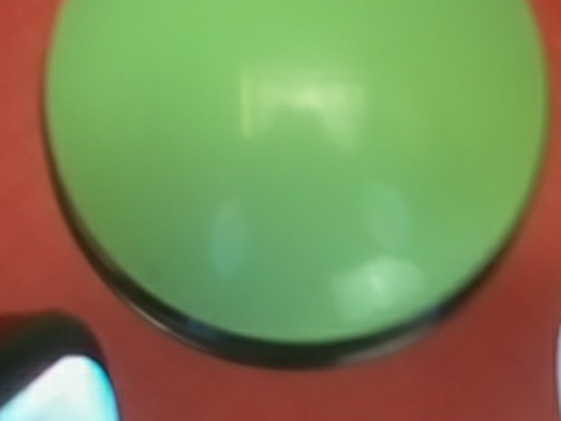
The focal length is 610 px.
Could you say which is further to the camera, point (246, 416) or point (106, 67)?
point (246, 416)

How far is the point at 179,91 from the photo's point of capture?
83 mm

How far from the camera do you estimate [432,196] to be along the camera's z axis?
8.2 cm

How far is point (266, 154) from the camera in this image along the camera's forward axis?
0.270 ft

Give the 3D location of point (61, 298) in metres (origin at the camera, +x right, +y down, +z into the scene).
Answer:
(-0.040, 0.016, 0.117)

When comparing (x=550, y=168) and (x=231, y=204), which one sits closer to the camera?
(x=231, y=204)

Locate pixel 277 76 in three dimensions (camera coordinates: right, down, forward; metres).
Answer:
(-0.001, -0.018, 0.082)

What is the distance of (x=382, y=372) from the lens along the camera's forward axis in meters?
0.115

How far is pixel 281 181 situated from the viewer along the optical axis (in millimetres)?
82

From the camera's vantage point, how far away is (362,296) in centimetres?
8.2

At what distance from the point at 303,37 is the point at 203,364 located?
64mm

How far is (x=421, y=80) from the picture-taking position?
8.2cm

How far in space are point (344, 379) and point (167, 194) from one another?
5.3cm

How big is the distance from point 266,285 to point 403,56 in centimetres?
3.6

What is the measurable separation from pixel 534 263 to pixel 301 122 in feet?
0.197

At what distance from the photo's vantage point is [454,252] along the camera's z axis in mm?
82

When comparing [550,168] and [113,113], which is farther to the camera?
[550,168]

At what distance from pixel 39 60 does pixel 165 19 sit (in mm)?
45

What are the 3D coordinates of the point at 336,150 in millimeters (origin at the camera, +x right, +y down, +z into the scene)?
(7, -8, 82)

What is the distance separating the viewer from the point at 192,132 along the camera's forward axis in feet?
0.271

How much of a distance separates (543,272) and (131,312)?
3.05 inches
